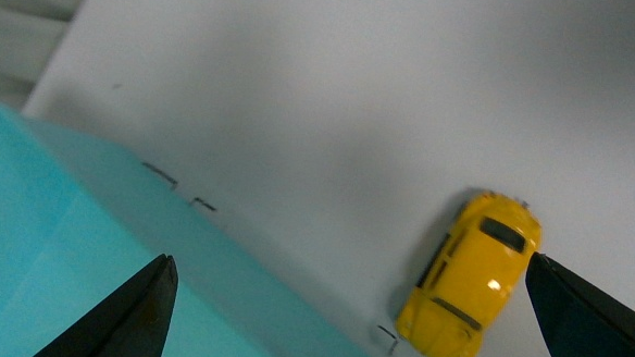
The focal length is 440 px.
TCP to the teal bin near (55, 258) along tool axis	195 mm
TCP to the yellow beetle toy along tool axis	87 mm
shift to point the gripper at the yellow beetle toy	Right 78 mm, down 93 mm
the teal bin offset left or right of the gripper	Left 216 mm
wrist-cam vertical offset from the gripper's centerline to the teal bin	Down 176 mm
